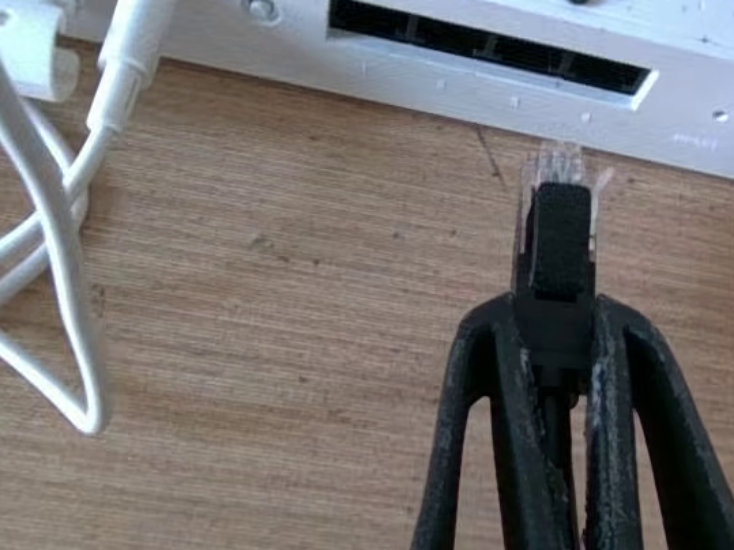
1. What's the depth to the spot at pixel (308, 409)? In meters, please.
0.150
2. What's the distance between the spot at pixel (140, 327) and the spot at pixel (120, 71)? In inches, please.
1.6
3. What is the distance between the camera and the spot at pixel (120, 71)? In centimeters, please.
14.4
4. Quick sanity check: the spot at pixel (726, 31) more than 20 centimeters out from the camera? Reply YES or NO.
NO.
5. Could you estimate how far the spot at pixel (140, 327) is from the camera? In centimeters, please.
15.3
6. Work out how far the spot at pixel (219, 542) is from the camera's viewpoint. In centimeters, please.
14.0
